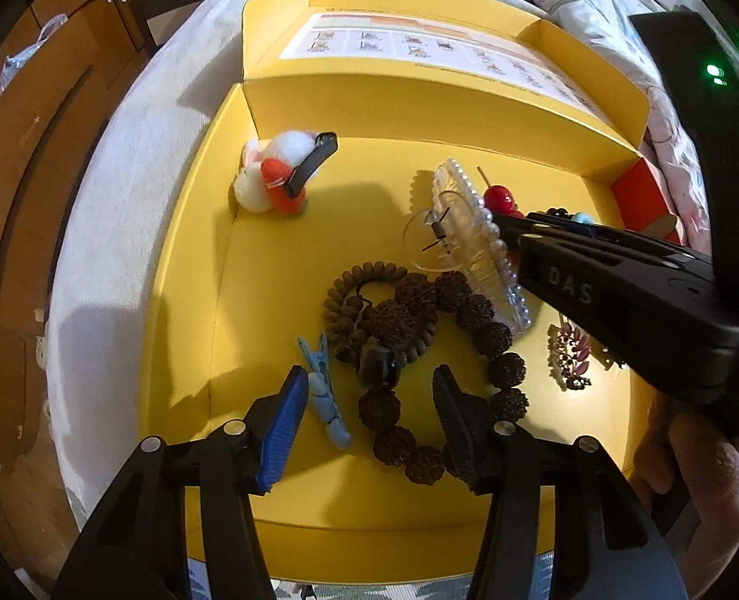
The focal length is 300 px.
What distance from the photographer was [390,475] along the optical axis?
130 mm

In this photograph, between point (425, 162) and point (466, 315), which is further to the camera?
point (425, 162)

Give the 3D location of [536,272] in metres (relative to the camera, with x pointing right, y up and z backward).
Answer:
(0.056, 0.009, -0.089)

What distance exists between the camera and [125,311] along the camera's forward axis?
138mm

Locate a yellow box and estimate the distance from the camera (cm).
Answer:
(187, 291), 11.9 cm

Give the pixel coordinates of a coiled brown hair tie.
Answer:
[341,291]

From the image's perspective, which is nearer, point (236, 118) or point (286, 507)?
point (286, 507)

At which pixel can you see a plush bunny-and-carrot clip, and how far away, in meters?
[278,176], 0.138 meters

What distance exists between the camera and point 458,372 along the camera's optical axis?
14.5 cm

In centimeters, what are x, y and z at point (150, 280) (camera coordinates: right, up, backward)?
(-13.1, 1.1, -14.3)

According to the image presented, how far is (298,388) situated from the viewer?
0.325 ft

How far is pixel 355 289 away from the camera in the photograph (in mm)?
154

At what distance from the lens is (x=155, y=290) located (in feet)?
0.322

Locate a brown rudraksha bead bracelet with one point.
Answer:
(461, 310)

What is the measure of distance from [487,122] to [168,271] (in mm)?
211

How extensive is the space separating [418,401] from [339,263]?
0.083 m

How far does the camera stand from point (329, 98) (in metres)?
0.158

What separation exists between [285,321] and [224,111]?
125 millimetres

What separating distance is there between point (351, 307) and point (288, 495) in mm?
104

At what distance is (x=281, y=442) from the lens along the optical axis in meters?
0.077

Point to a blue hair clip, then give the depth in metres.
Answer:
[324, 392], 0.136 metres
